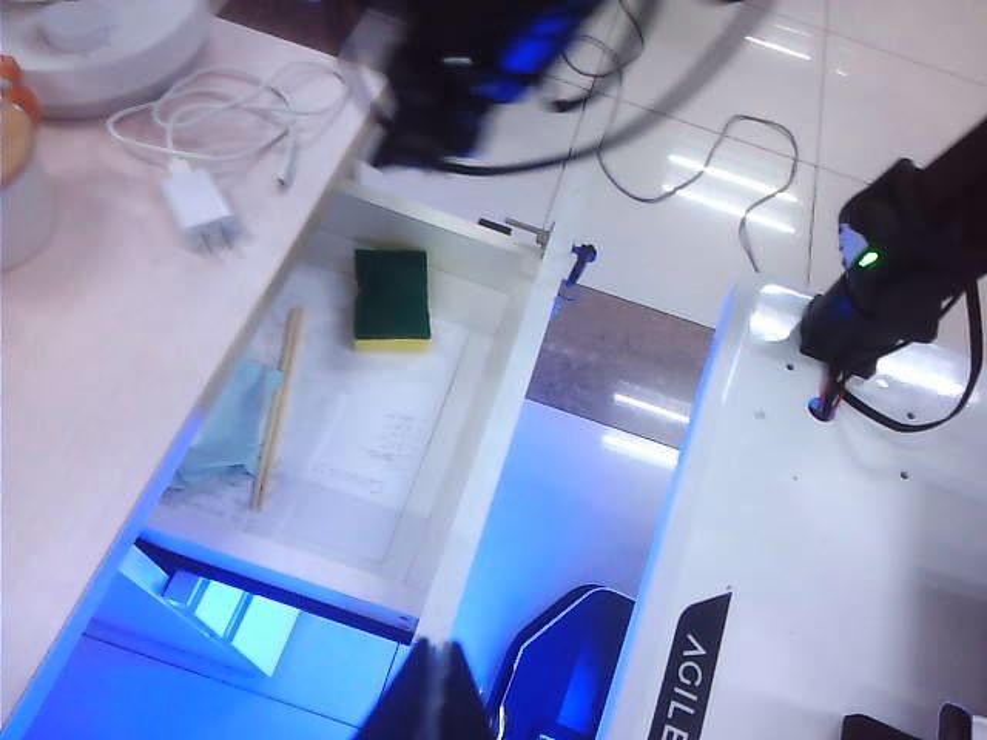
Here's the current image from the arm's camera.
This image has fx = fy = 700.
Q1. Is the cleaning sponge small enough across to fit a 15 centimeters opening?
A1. Yes.

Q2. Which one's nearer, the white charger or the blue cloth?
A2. The white charger is closer to the camera.

